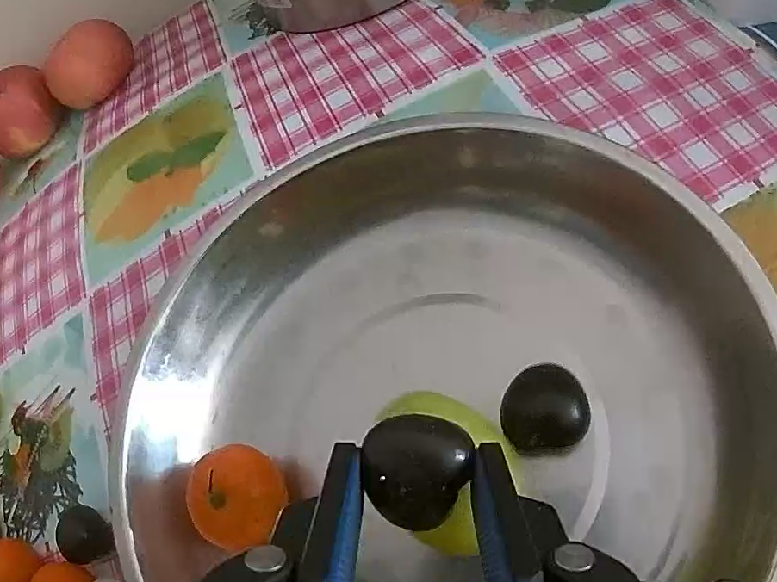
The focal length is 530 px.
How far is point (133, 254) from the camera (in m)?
0.255
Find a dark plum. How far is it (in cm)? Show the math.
Location: (545, 409)
Edge pixels: (545, 363), (545, 456)
Apparent size = 456 - 363 = 93 px
Physical size ≈ 2.9 cm
Depth = focal length × physical size / apparent size = 530 × 2.9 / 93 = 16.5 cm
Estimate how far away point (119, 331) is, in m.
0.239
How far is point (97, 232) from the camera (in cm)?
27.0
